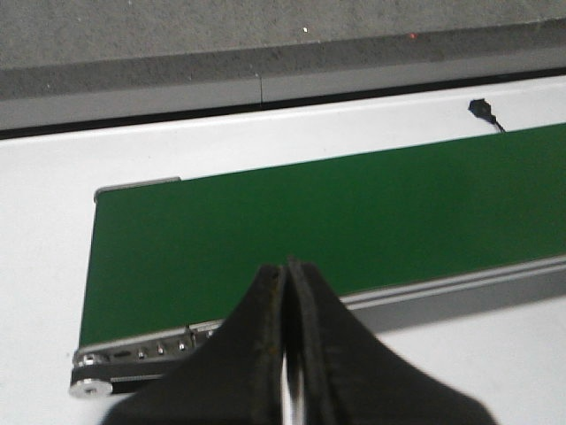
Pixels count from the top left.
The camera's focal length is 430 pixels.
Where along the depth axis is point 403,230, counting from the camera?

37.6 centimetres

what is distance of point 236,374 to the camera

6.5 centimetres

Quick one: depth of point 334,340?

7.6 centimetres

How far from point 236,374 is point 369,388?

1.9 centimetres

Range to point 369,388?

6.1 centimetres

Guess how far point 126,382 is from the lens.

30.4 centimetres

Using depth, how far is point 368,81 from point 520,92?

22.4 centimetres

